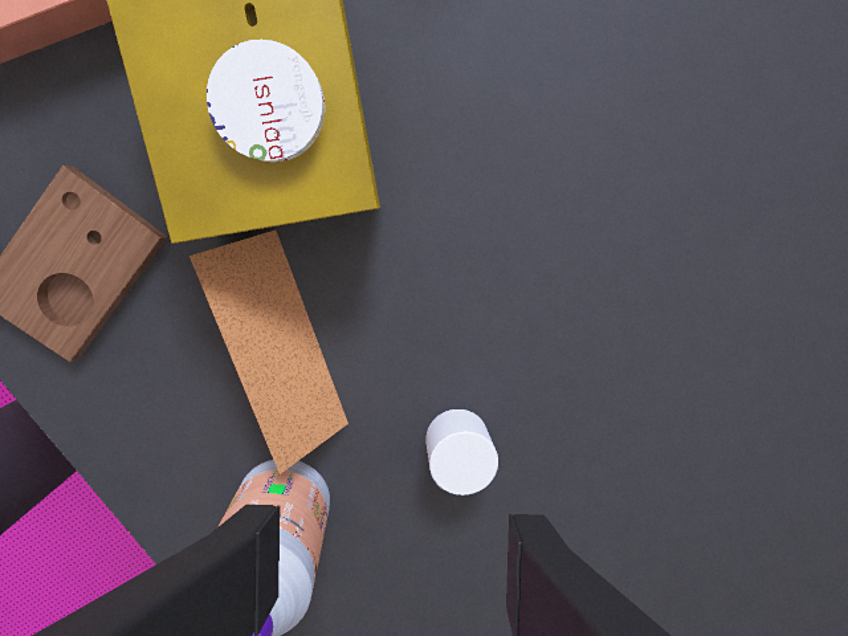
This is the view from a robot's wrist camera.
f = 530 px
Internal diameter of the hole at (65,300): 3.0 cm
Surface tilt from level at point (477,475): 0°
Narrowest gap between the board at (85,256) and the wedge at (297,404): 2.7 cm
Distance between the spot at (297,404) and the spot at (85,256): 13.9 cm
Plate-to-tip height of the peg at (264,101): 1.0 cm
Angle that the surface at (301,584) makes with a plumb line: 34°
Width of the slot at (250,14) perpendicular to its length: 0.4 cm
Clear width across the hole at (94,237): 0.8 cm
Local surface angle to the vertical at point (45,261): 90°
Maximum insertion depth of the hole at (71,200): 0.4 cm
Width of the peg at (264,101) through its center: 4.6 cm
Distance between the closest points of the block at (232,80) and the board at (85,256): 2.6 cm
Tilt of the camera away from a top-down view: 12°
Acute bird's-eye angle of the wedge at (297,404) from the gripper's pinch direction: 71°
